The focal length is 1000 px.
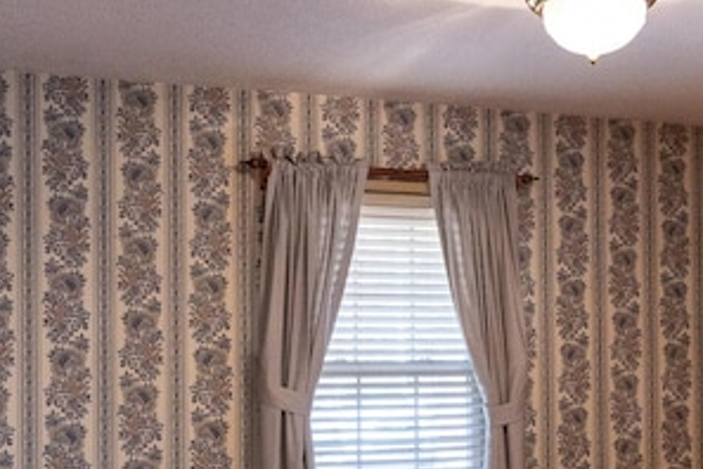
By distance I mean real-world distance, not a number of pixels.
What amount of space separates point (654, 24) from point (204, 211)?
1.92 meters

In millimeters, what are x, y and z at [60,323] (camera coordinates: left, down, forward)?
(1152, 357, 3998)

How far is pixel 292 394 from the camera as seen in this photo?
407 cm

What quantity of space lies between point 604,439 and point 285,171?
198 centimetres

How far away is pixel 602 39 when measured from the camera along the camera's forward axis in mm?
2670

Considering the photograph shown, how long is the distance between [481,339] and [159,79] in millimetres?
1753

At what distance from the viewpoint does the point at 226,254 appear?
13.8 ft

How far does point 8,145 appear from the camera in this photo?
404cm

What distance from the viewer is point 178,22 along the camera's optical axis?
3.46 metres

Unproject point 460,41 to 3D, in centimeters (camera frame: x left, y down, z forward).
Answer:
(-40, -69, 369)

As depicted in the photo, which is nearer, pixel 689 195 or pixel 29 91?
pixel 29 91

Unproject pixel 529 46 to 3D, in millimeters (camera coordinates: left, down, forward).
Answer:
(-659, -690, 3740)

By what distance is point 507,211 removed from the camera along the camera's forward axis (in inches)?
178

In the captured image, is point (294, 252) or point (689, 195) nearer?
point (294, 252)

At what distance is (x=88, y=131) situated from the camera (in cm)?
414

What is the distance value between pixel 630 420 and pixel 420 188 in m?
1.54

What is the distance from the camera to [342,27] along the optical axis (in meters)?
3.52

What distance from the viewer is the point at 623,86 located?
14.0ft

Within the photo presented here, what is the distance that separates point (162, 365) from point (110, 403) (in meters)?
0.25

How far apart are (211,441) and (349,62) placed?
1.63 metres

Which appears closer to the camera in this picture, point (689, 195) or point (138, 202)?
point (138, 202)
